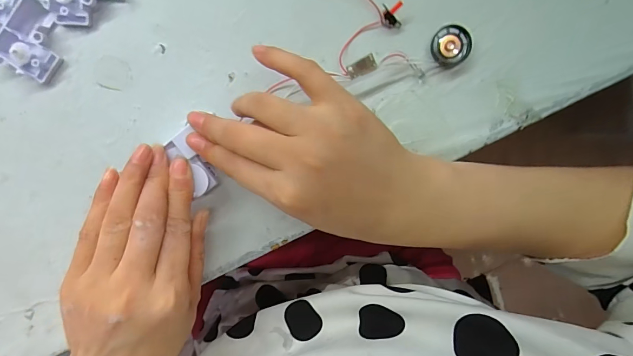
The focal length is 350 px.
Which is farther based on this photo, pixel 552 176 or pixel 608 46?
pixel 608 46

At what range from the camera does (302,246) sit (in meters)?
0.365

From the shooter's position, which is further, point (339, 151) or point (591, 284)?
point (591, 284)

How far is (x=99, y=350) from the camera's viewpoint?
19.4cm

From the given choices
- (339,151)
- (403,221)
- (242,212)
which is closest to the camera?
(339,151)

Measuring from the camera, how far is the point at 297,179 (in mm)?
180

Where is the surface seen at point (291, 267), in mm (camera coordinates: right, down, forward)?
(-27, 94, 371)

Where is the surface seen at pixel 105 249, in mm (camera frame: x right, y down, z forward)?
(-117, 40, 196)

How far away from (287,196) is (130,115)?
143 millimetres

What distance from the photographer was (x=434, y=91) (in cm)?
24.3

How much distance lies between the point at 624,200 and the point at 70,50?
14.52 inches

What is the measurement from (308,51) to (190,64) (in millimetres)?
81

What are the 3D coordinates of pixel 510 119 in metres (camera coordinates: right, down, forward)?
(0.136, -0.041, 0.246)

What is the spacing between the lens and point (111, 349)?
194mm

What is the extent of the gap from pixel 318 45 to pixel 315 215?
122 mm

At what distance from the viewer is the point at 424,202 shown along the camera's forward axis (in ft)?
0.662

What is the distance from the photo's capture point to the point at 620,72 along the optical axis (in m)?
0.242

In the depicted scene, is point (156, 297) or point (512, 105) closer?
point (156, 297)

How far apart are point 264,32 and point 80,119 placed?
5.63 inches

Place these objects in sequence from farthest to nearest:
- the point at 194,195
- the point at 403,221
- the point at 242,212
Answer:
the point at 242,212, the point at 194,195, the point at 403,221

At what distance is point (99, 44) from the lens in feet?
0.789

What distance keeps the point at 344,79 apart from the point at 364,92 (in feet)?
0.070

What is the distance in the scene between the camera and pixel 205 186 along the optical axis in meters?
0.231
